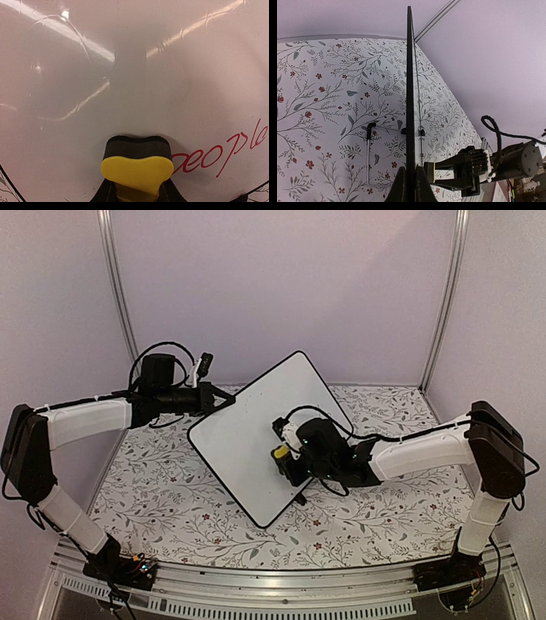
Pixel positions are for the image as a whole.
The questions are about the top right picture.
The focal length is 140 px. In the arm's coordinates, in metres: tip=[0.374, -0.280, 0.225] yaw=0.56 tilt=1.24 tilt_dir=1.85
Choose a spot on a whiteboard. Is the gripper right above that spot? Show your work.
Whiteboard: pixel (410, 84)
Going straight down, the gripper lands at: (339, 181)
Error right in the image ~ -0.010 m (measured in the arm's xy plane; from this camera angle, the point appears right of the landing spot)
Error up in the image ~ 0.070 m
Image right, in the arm's axes = (cos(yaw), sin(yaw)) = (cos(0.56), sin(0.56)) = (0.847, 0.531)
Image up, in the arm's axes = (-sin(yaw), cos(yaw)) = (-0.531, 0.847)
Move = error right * image right + error up * image up = -0.010 * (0.847, 0.531) + 0.070 * (-0.531, 0.847) = (-0.046, 0.054) m
New position = tip + move = (0.374, -0.280) + (-0.046, 0.054) = (0.328, -0.226) m
Length of the move = sqrt((-0.046)**2 + 0.054**2) = 0.071 m
Lined up (within 0.02 m)? 0.071 >= 0.02, so no
